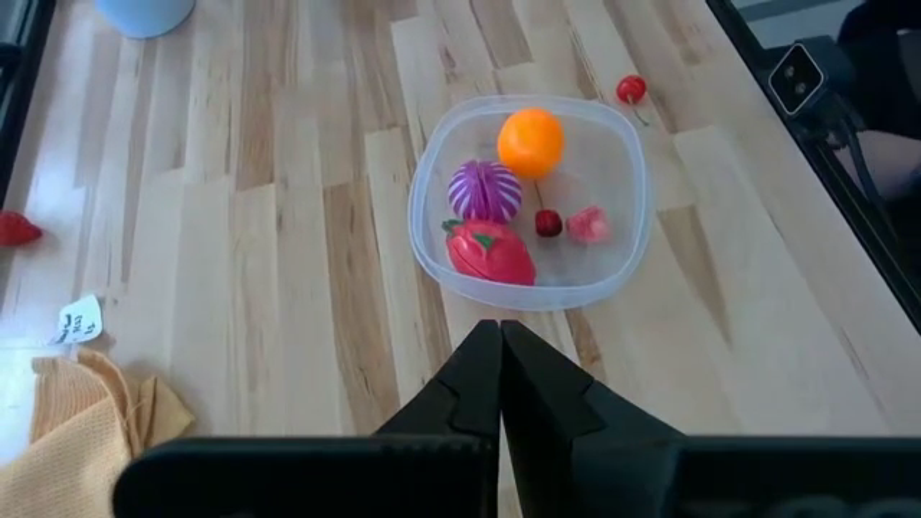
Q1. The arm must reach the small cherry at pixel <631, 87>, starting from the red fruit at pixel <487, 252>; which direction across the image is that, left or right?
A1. right

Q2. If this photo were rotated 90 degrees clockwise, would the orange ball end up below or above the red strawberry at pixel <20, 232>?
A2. below

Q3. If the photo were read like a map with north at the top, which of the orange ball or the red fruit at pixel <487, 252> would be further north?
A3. the orange ball

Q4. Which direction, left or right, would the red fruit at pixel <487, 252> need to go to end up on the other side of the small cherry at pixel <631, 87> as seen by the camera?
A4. right

